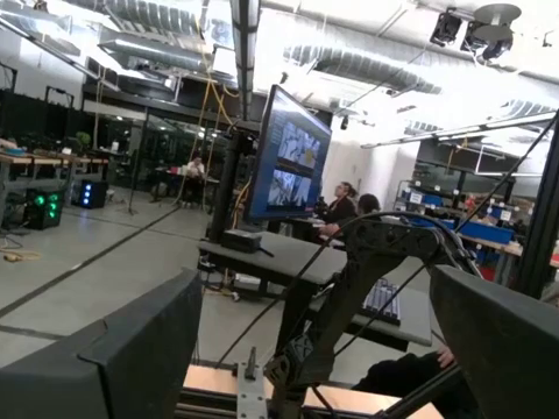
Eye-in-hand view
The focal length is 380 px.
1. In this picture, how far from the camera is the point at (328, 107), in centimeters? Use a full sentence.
The camera sees the point at (328, 107) at a depth of 578 cm.
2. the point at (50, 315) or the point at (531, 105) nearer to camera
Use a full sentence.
Between the point at (50, 315) and the point at (531, 105), the one more in the foreground is the point at (50, 315).
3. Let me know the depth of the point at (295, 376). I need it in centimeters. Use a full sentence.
Looking through the camera, the point at (295, 376) is about 60 cm away.
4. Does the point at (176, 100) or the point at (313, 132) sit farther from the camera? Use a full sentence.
Of the pair the point at (176, 100) and the point at (313, 132), the one farther out is the point at (176, 100).
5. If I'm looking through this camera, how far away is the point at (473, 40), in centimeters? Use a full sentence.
The estimated depth of the point at (473, 40) from the camera is 343 cm.
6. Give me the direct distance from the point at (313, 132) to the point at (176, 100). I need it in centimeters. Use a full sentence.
distance from the point at (313, 132) to the point at (176, 100) is roughly 519 cm
